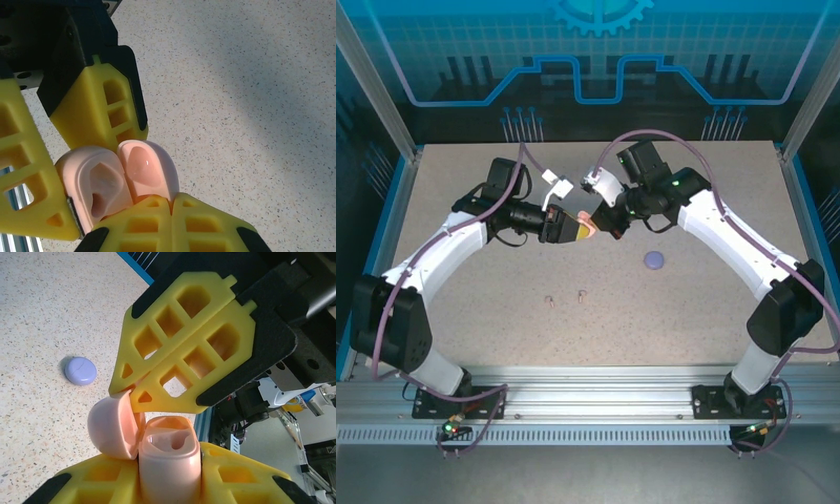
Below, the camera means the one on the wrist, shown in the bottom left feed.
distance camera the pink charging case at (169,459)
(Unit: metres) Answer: 0.058 m.
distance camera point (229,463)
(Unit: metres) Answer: 0.068 m.
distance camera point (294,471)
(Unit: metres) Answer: 0.719 m.
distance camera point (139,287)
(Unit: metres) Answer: 0.587 m.
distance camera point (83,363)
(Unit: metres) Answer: 0.332 m.
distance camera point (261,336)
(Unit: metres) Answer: 0.068 m.
